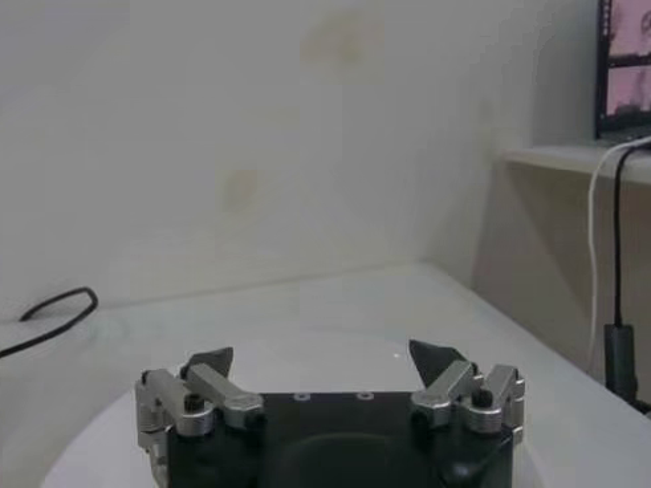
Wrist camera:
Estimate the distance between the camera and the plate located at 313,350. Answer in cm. about 42.5 centimetres
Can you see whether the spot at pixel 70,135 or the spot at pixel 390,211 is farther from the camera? the spot at pixel 390,211
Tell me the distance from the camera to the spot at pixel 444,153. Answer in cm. about 64.4 centimetres
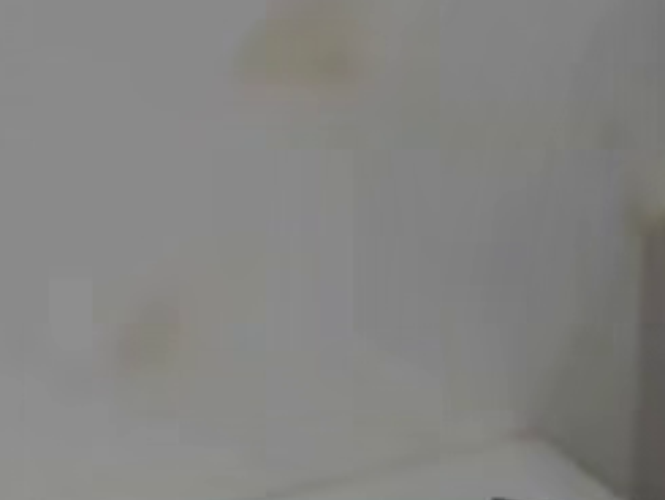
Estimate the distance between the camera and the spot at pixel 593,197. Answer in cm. about 68.3 centimetres
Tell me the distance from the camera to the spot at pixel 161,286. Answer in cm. about 63.3 centimetres
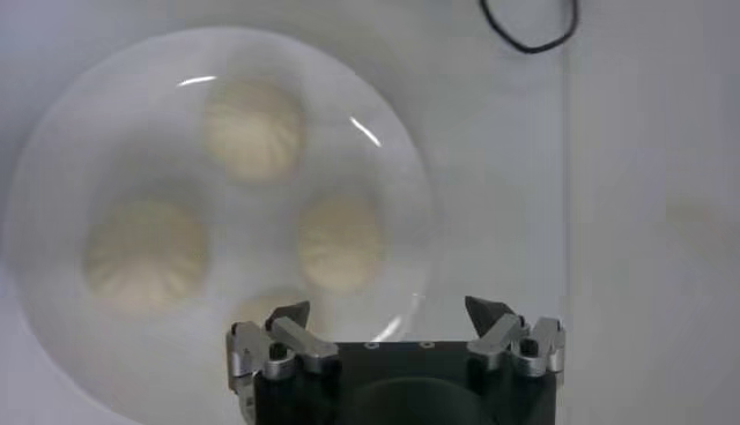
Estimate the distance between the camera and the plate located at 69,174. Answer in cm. about 26.2 centimetres
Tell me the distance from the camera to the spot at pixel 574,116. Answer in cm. about 46.6 centimetres
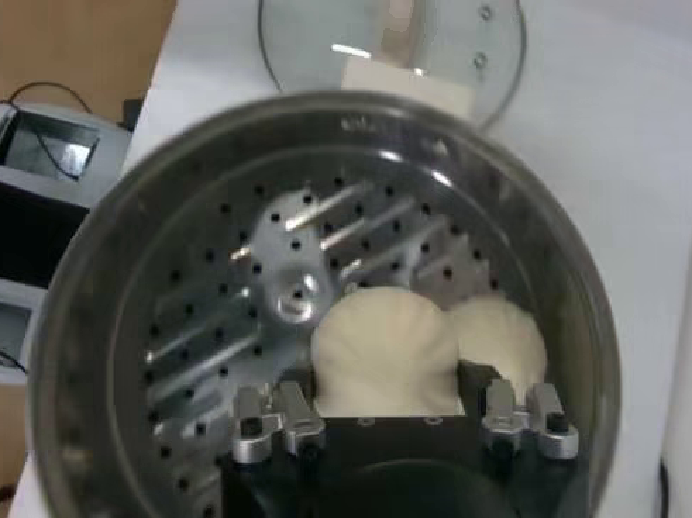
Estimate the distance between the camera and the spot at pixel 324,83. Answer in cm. about 48.5 centimetres
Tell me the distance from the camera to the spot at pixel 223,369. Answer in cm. about 29.7 centimetres
